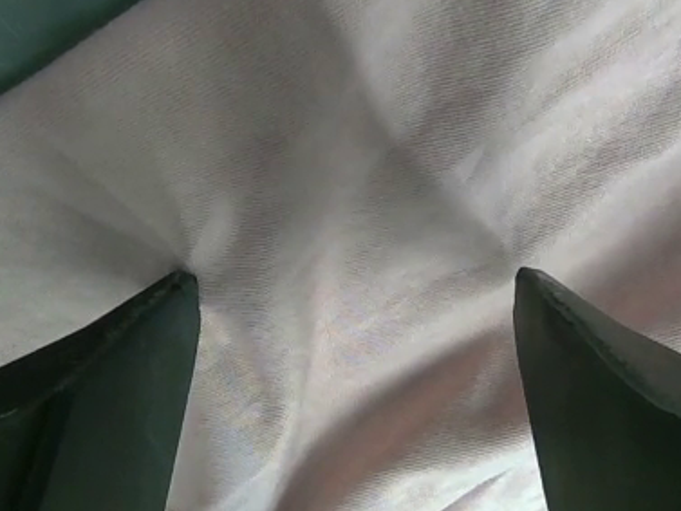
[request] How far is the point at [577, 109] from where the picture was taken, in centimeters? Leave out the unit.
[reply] 12.7
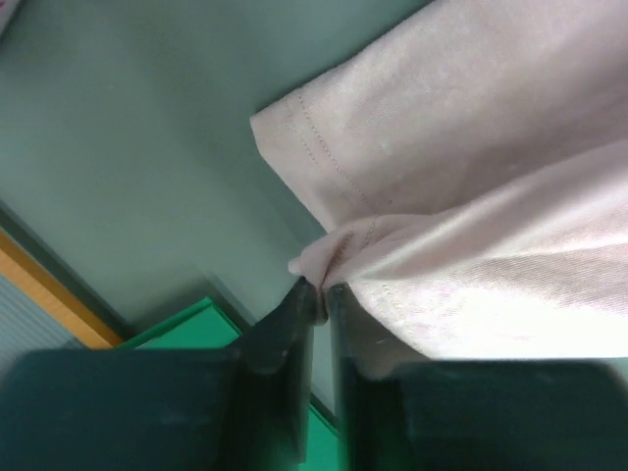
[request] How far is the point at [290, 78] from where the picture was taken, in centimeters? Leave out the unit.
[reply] 15.0
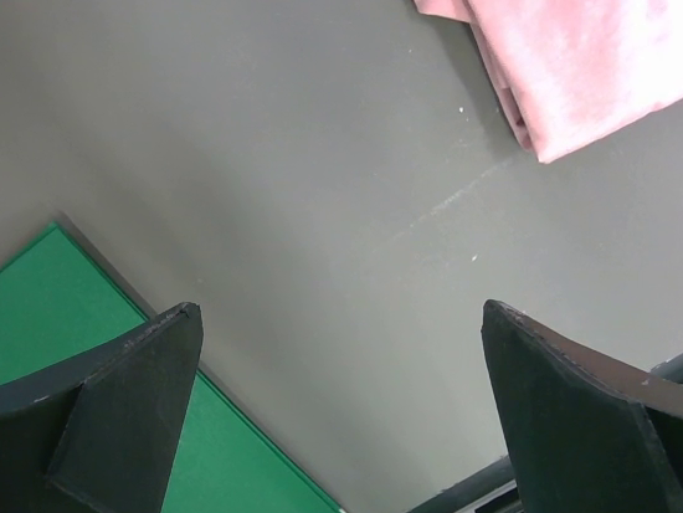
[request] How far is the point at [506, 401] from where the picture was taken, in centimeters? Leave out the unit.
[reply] 12.8
